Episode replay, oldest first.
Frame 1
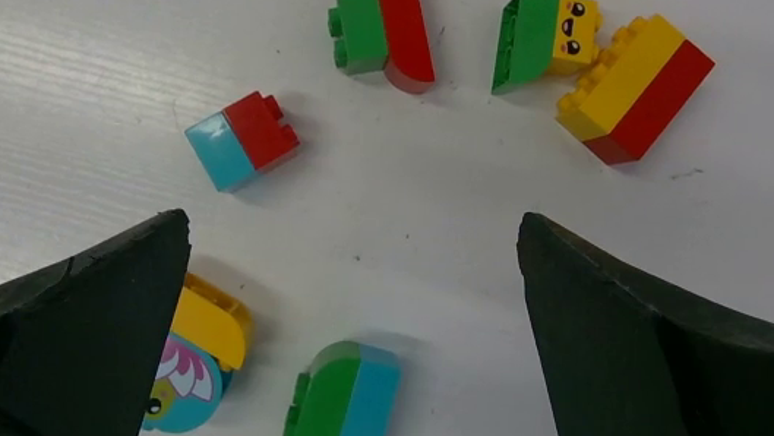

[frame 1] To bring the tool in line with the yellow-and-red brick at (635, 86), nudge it right.
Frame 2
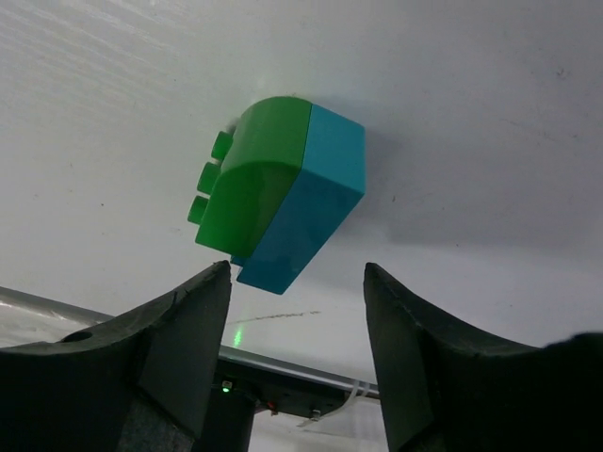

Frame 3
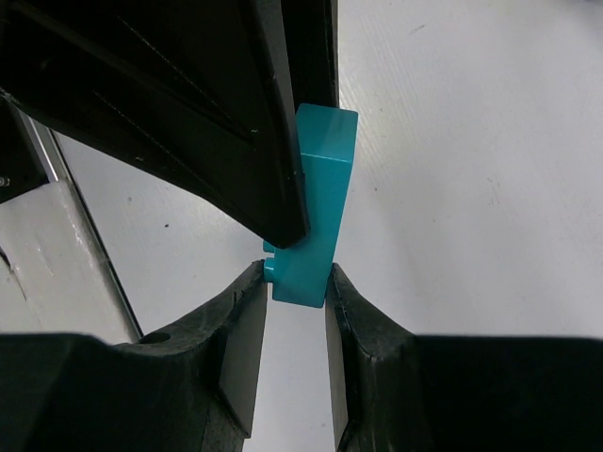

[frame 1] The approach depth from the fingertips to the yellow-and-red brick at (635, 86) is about 12.0 centimeters.
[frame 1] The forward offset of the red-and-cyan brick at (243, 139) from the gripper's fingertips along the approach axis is 8.8 centimeters.
